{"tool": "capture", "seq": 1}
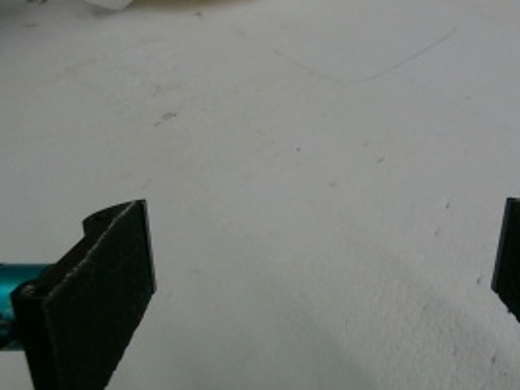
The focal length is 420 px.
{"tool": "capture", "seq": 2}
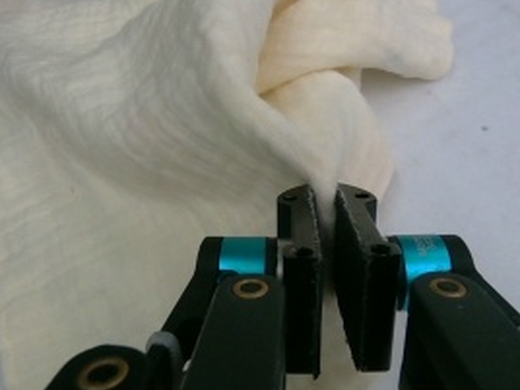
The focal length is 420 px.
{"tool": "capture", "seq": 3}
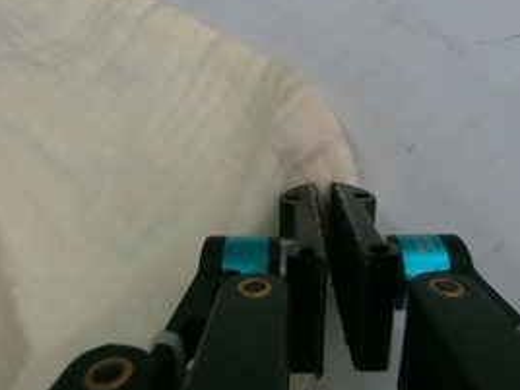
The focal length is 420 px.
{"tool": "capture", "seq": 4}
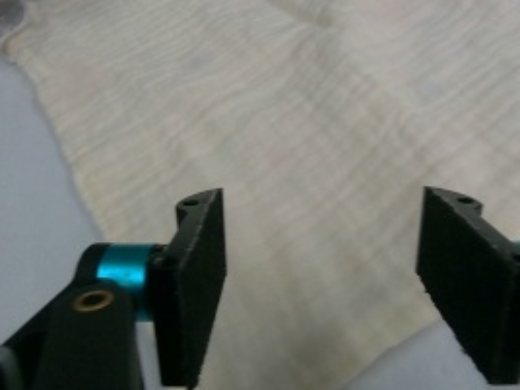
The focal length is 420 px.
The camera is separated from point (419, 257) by 0.105 m.
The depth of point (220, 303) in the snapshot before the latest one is 0.068 m.
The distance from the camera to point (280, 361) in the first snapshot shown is 0.147 m.
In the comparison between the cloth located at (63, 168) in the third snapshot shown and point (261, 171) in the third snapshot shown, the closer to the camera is point (261, 171) in the third snapshot shown.
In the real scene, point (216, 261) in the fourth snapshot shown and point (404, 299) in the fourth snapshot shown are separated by 0.070 m, point to point.
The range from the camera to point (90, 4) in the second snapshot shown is 0.223 m.
